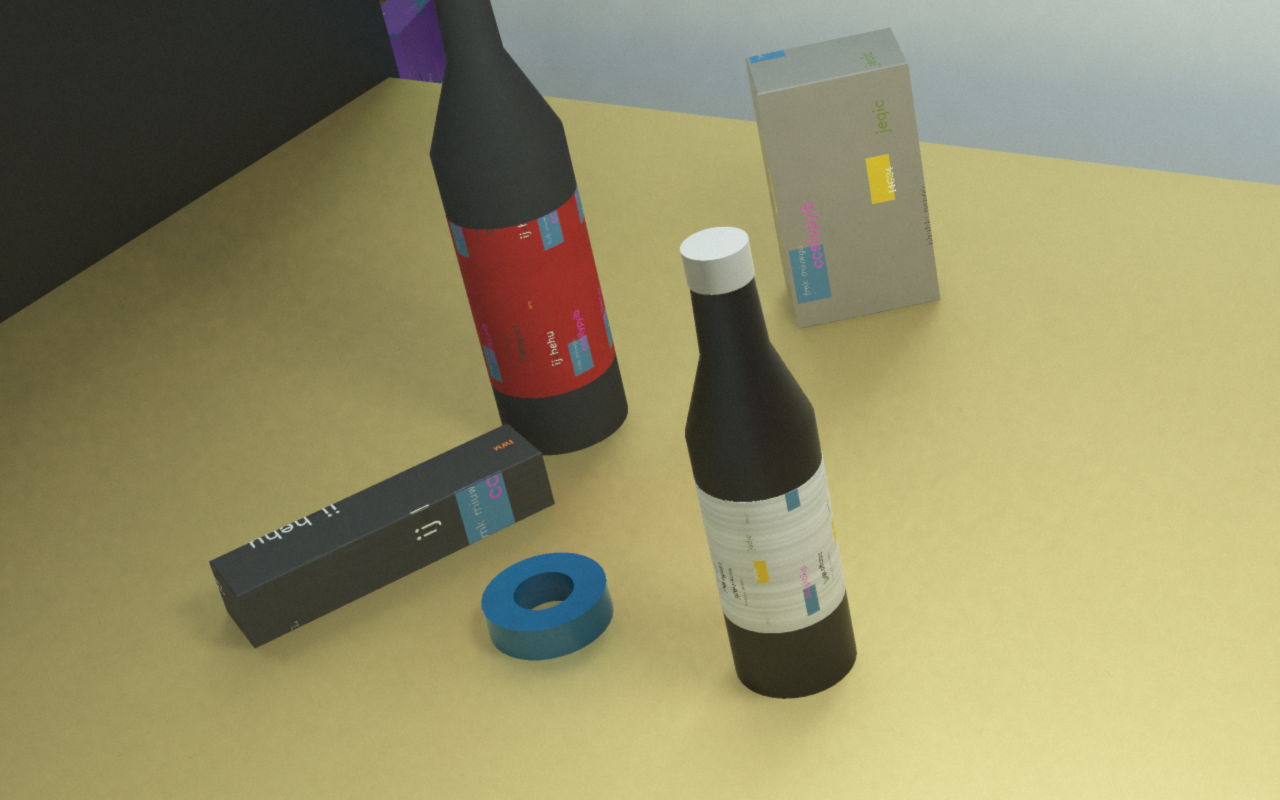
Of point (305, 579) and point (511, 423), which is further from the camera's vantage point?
point (511, 423)

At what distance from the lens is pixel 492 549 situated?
116.1 centimetres

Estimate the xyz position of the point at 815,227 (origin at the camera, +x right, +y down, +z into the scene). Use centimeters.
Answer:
(10.5, -10.4, 126.6)

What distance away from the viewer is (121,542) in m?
1.242

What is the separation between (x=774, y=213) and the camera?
1.302m

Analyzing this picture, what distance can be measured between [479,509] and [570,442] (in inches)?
3.48

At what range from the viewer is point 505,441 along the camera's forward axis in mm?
1185

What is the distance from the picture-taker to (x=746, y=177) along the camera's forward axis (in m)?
1.499

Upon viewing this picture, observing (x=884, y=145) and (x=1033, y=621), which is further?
(x=884, y=145)

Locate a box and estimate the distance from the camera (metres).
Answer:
(381, 534), 1.136 metres

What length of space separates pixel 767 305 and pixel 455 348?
8.05 inches

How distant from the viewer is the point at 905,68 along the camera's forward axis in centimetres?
121.9

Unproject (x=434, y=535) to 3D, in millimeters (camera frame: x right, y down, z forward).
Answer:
(-112, 74, 1153)

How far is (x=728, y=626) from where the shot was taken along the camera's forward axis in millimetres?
1006

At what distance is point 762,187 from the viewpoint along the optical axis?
148.0 centimetres

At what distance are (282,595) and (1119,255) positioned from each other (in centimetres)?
55.4

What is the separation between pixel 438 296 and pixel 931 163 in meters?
0.353

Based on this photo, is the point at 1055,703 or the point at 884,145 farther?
the point at 884,145
